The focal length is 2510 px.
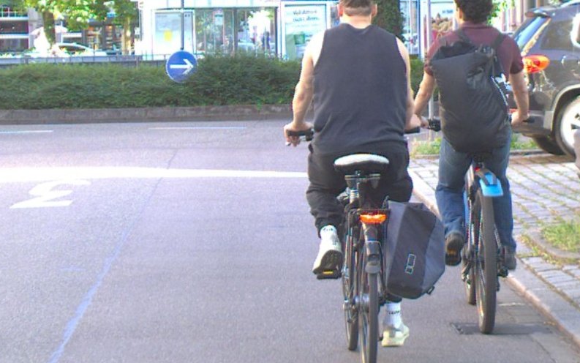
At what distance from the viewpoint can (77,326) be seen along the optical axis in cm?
1300

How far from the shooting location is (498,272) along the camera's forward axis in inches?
499

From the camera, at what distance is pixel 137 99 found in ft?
150

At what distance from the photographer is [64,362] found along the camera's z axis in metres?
11.6
